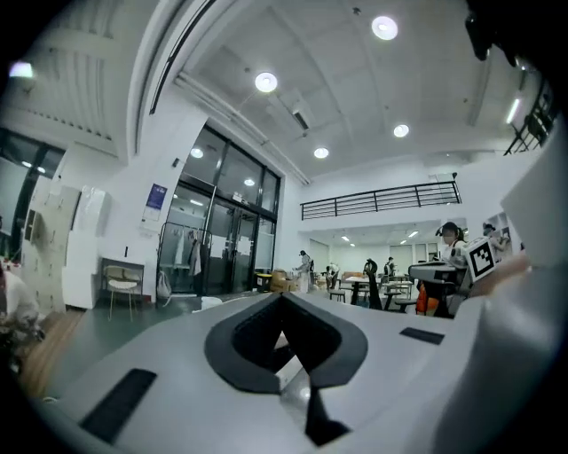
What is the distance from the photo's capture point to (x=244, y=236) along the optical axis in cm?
360.3

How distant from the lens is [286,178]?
4856 millimetres

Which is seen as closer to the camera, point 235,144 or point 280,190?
point 235,144

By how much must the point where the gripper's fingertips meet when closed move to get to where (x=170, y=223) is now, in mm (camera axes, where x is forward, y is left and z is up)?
(1900, 1996, 141)

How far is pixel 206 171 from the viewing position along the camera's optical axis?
281.5 cm

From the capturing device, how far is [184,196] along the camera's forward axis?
237.6cm

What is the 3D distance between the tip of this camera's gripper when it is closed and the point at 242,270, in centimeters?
367.4

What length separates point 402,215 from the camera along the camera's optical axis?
3232 mm

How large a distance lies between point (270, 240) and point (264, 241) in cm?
29.5

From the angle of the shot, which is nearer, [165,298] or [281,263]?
[165,298]

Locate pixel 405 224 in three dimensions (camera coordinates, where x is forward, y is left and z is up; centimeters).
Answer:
(323.6, -376.8, 9.4)

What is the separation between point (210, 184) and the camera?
2.831 meters

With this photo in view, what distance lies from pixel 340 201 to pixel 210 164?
4272mm

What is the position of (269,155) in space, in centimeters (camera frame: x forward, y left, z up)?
(413.1, 40.5, 241.0)

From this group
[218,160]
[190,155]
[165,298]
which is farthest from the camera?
[218,160]

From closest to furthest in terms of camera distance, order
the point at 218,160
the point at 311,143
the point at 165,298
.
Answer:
the point at 165,298
the point at 218,160
the point at 311,143

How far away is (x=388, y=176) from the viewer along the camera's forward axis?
3729mm

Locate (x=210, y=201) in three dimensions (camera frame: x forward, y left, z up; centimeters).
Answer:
(283.5, 161.9, 60.0)

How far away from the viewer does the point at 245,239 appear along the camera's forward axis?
3.618m

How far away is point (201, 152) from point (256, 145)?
5.663 feet

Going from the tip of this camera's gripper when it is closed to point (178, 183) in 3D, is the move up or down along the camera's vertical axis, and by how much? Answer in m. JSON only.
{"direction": "up", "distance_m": 0.950}

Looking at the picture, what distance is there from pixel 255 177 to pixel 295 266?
11.325 ft

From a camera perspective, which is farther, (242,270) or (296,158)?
(296,158)

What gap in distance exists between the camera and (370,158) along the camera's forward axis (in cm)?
420.6

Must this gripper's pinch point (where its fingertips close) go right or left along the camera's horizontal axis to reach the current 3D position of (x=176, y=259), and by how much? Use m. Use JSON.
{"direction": "left", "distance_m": 1.787}

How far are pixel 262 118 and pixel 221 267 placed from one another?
4.395 metres

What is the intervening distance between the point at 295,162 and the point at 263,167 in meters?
1.518
